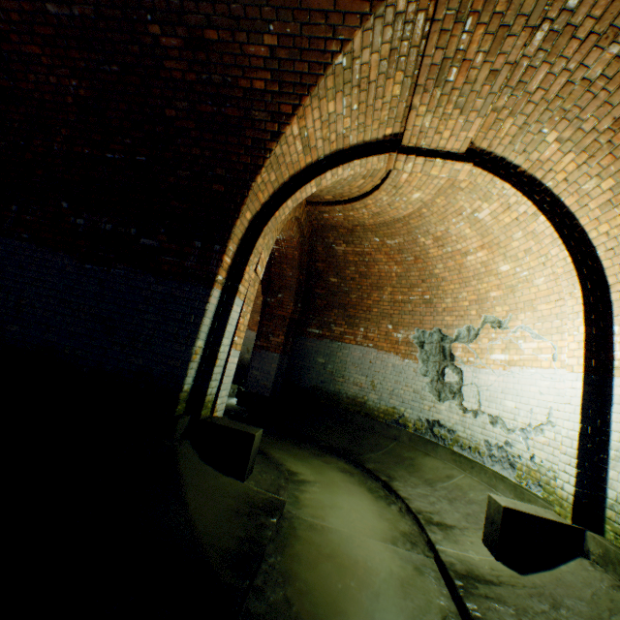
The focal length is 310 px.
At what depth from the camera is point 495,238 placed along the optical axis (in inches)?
197

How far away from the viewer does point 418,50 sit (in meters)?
3.02

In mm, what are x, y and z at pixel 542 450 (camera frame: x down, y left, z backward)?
(1851, -3059, -4070)

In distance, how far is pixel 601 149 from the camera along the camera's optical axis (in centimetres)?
303

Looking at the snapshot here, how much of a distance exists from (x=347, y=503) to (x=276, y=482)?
1.02 metres

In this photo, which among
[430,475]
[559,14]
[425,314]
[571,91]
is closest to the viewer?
[559,14]

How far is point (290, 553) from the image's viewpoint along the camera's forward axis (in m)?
2.78

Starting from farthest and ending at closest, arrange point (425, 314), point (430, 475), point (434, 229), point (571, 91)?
1. point (425, 314)
2. point (434, 229)
3. point (430, 475)
4. point (571, 91)

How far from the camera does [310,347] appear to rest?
28.0 ft

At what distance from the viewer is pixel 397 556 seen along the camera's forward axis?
10.3 ft

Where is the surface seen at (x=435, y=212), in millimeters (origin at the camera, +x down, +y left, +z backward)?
(-1747, -2251, -5562)

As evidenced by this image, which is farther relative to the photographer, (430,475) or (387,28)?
(430,475)

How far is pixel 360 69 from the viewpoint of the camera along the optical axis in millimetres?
3156

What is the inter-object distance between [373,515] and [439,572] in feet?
3.25

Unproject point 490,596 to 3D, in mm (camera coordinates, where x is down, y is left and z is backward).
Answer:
(2426, -1531, -2627)

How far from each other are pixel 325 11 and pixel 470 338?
5.47 m

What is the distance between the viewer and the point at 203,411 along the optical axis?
3.86 meters

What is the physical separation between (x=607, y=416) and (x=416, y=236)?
13.7 ft

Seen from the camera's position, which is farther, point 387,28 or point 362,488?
point 362,488

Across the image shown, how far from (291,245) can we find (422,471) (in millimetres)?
5281

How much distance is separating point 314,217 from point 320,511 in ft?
17.8

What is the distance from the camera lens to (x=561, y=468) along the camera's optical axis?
3463mm

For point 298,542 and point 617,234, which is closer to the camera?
point 298,542
